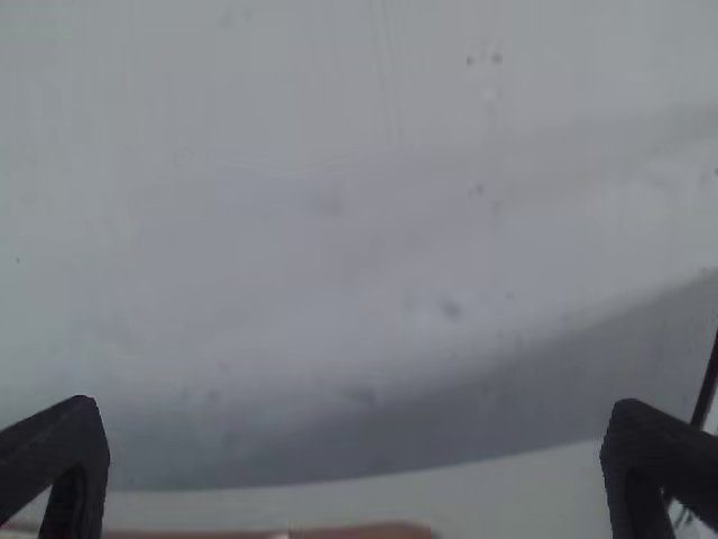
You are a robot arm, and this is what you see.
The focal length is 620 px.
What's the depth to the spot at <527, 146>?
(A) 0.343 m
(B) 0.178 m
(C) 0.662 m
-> C
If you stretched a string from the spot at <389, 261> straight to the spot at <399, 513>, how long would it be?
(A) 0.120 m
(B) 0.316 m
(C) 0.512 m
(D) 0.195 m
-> B
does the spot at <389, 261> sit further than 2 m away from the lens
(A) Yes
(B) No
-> B
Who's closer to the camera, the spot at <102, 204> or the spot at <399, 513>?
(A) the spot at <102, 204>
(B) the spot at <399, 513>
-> B
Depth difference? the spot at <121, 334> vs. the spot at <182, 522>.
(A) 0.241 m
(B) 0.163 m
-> A
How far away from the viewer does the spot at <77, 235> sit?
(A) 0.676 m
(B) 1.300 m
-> A
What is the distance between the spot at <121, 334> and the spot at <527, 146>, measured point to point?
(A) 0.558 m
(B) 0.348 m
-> A
